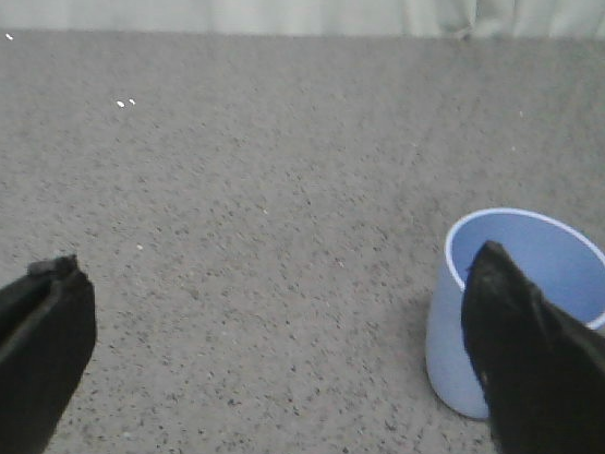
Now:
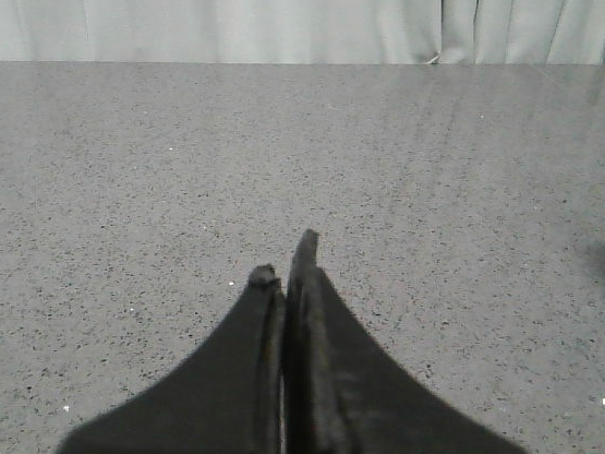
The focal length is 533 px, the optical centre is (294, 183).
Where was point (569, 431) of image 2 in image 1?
out of view
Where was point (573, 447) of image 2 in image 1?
out of view
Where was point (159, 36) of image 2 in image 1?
[142, 1]
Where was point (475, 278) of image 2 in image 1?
hidden
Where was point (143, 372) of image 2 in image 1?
out of view
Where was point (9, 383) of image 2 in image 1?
out of view
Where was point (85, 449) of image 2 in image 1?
on the gripper
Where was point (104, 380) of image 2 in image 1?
out of view
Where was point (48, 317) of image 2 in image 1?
out of view
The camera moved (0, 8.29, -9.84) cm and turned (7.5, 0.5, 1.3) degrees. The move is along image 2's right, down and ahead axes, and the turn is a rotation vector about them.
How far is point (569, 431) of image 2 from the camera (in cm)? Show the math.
Match in image 1: out of view, so can't triangulate
Estimated depth ~ 30.3 cm
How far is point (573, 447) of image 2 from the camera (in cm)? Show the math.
Match in image 1: out of view, so can't triangulate
Estimated depth ~ 29.5 cm
